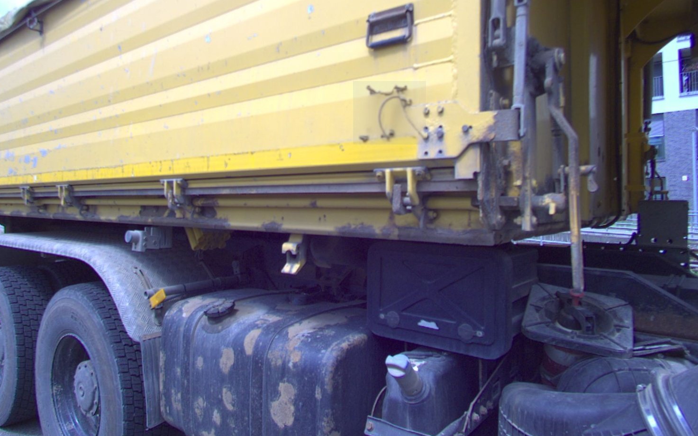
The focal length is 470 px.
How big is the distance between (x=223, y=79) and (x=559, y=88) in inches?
47.9

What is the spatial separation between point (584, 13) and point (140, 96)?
1348 millimetres

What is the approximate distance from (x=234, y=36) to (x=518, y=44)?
86cm

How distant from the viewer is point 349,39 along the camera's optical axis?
1.34m

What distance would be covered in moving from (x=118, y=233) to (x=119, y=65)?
127cm

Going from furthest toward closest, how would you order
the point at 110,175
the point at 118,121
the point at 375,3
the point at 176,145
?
1. the point at 110,175
2. the point at 176,145
3. the point at 118,121
4. the point at 375,3

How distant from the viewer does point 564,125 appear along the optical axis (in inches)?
48.4

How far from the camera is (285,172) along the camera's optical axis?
149 centimetres

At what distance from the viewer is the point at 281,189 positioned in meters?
1.47

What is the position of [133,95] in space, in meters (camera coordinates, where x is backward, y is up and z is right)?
(-1.58, 0.42, -0.76)

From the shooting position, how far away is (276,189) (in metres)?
1.49

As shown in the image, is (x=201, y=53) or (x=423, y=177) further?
(x=201, y=53)

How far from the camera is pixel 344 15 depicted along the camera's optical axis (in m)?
1.32

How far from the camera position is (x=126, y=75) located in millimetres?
1593

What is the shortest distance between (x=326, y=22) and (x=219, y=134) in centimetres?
74

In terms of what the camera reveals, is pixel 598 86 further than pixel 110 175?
No

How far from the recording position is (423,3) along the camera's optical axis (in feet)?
3.55

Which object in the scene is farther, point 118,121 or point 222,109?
point 222,109

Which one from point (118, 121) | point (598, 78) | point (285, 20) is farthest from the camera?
point (118, 121)

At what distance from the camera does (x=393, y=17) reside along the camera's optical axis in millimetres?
1087

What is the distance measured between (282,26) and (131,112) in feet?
2.14

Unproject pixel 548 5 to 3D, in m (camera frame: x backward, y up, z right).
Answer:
(-1.28, 0.54, 0.52)

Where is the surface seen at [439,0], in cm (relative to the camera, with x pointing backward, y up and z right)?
(-107, 48, 20)
